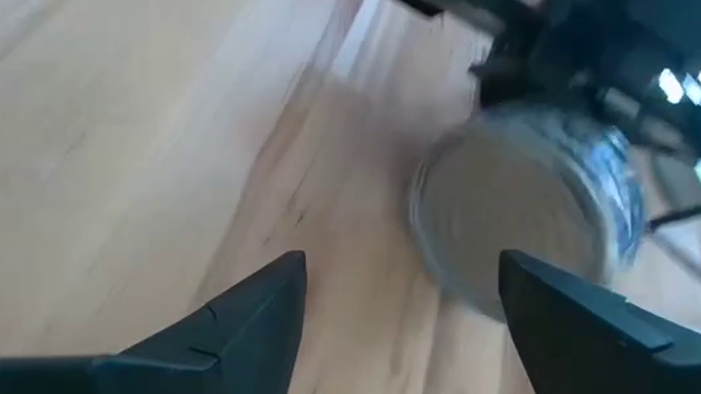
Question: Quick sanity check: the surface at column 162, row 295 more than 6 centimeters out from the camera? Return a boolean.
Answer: True

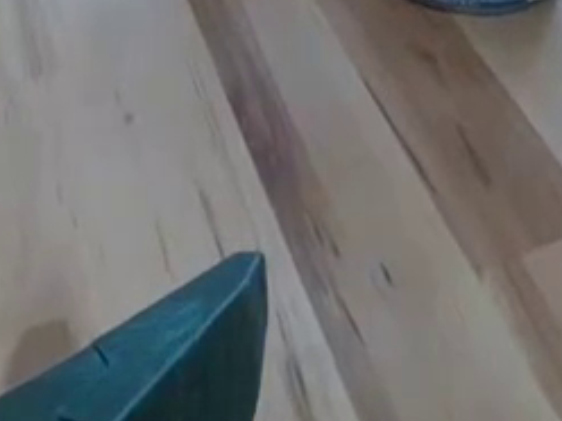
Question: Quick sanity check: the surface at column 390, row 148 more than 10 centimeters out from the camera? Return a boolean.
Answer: True

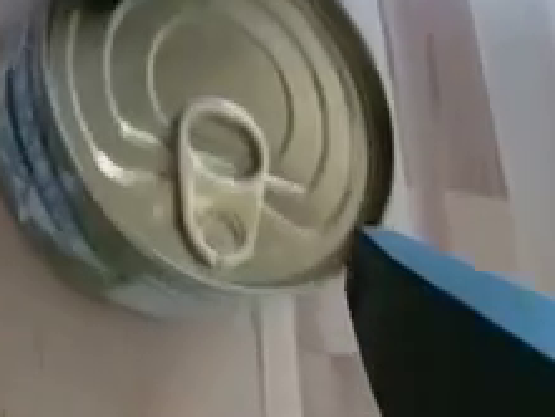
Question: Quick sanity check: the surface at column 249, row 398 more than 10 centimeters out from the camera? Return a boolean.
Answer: True

